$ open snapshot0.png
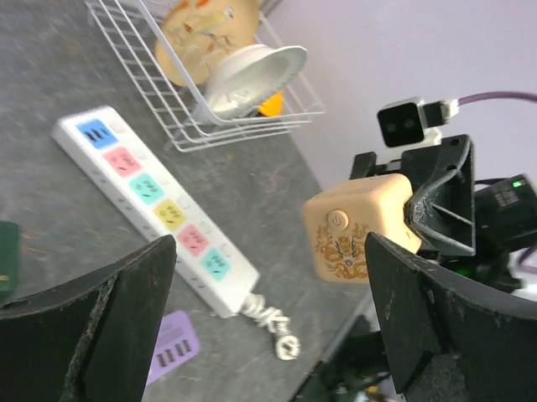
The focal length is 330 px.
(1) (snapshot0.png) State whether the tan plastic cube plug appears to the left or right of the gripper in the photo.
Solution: right
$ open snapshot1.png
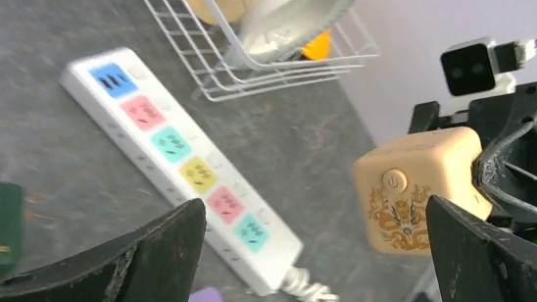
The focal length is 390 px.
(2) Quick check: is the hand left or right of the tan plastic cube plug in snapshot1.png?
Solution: left
